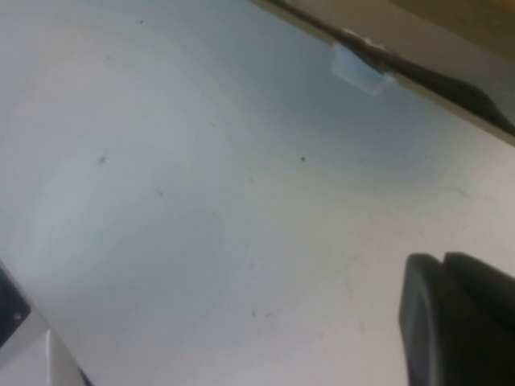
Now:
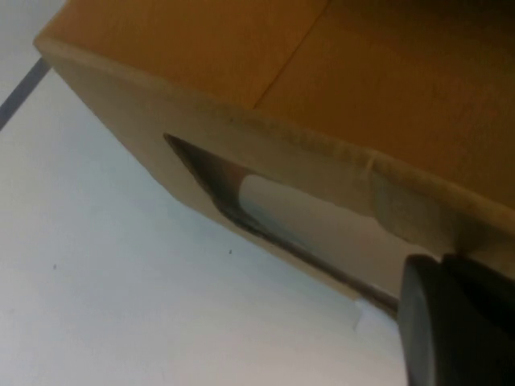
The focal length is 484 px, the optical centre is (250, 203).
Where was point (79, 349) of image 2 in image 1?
[165, 93]
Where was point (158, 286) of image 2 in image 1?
[231, 41]
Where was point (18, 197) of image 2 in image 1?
out of view
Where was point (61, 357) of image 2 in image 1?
[151, 99]
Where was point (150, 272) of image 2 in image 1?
[224, 30]
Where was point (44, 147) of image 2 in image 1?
out of view
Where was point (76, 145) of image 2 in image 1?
out of view
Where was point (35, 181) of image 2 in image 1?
out of view
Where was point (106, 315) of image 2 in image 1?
[186, 66]
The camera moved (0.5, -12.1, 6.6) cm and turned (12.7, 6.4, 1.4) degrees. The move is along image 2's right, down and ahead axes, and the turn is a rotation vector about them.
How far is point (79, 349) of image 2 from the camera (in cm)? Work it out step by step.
Match in image 1: (165, 93)
Lens distortion: small
Without the rotation = (165, 93) rotated by (-12.7, -6.4, -1.4) degrees = (109, 204)
Shift in y = 204 - 349 = -145 px
Pixels from centre = 204 - 203 = 1 px
Depth = (focal length · move down - pixels from centre · move ahead) / shift = (484 · (-12.1) - 1 · 6.6) / (-145) = (-5856.4 - 6.6) / (-145) = -5863 / (-145) = 40.4 cm
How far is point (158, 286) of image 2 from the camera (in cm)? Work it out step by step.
Match in image 1: (231, 41)
Lens distortion: small
Without the rotation = (231, 41) rotated by (-12.7, -6.4, -1.4) degrees = (176, 154)
Shift in y = 154 - 286 = -132 px
Pixels from centre = 154 - 203 = -49 px
Depth = (focal length · move down - pixels from centre · move ahead) / shift = (484 · (-12.1) - (-49) · 6.6) / (-132) = (-5856.4 - (-323.4)) / (-132) = -5533 / (-132) = 41.9 cm
